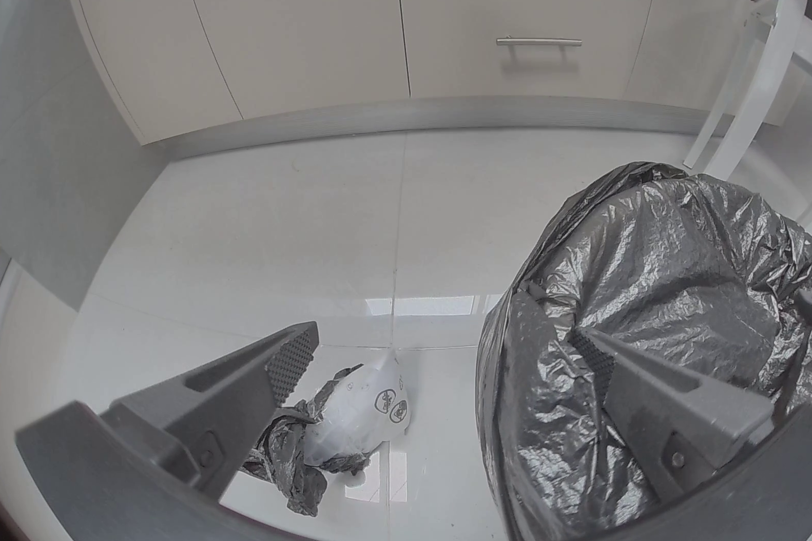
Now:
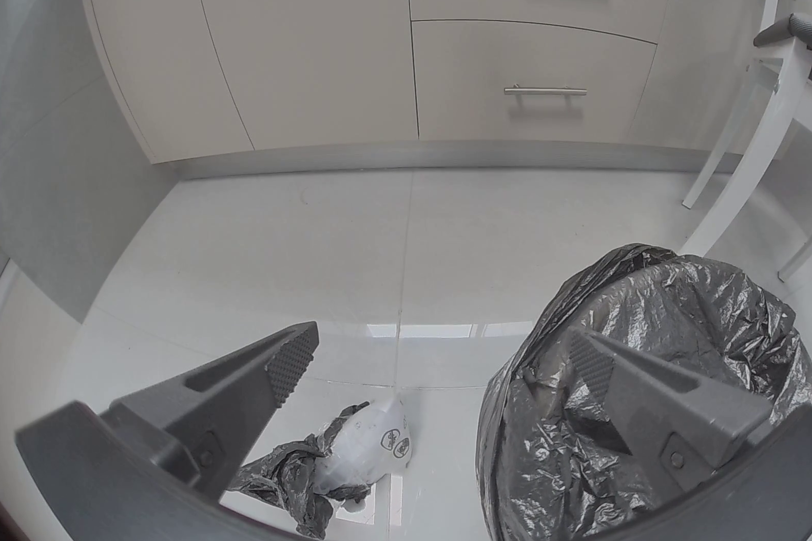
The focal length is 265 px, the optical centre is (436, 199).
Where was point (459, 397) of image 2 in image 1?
[459, 356]
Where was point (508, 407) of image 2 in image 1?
[512, 325]
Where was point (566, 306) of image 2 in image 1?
[572, 219]
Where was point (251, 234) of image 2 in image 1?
[243, 204]
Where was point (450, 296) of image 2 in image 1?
[447, 253]
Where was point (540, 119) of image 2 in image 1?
[534, 73]
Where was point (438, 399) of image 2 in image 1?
[437, 360]
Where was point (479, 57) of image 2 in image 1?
[469, 8]
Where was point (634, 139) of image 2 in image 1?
[632, 95]
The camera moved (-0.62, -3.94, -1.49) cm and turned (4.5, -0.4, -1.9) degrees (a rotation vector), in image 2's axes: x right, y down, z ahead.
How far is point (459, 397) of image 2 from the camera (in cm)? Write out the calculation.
Match in image 1: (459, 356)
Lens distortion: too large to triangulate
Depth ~ 28.6 cm
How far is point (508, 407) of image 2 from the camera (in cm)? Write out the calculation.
Match in image 1: (512, 325)
Lens distortion: too large to triangulate
Depth ~ 9.3 cm
